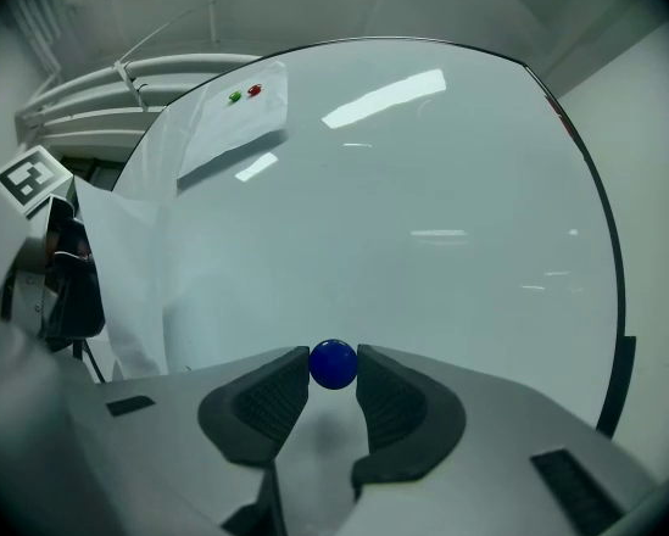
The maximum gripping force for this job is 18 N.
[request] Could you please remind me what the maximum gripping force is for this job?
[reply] 18 N
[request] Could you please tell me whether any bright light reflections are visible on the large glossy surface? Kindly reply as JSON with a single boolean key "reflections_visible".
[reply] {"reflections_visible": true}
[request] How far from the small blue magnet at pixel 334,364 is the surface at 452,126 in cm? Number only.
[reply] 26.3
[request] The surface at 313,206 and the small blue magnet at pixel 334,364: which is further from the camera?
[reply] surface at 313,206
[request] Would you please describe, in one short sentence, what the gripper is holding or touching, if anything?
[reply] The gripper is holding a small, round, dark blue object between its fingertips.
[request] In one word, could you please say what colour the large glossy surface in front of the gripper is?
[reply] White
